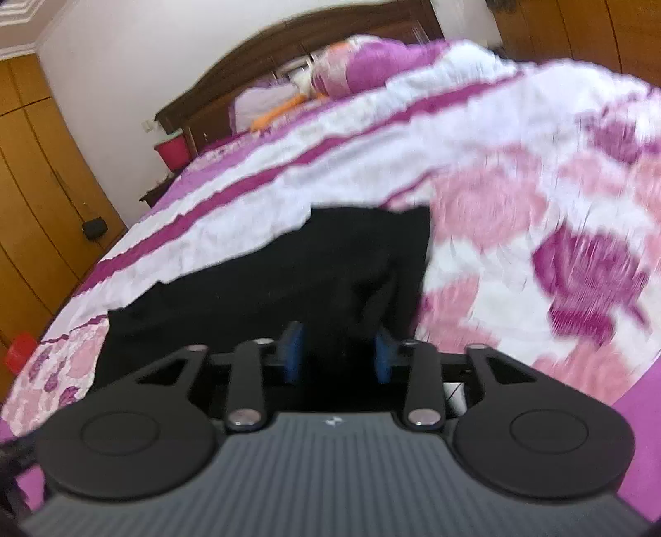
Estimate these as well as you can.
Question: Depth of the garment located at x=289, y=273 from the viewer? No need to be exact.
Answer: Around 29 centimetres

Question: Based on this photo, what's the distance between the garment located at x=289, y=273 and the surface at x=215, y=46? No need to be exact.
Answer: Around 221 centimetres

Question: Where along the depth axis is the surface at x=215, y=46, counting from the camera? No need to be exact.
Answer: Around 169 centimetres

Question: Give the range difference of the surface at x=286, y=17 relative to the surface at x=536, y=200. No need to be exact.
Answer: Around 139 centimetres

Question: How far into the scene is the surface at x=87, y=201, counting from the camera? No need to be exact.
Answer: Around 199 centimetres

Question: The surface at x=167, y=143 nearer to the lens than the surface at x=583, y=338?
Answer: No

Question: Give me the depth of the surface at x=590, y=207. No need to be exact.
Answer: Around 18 centimetres

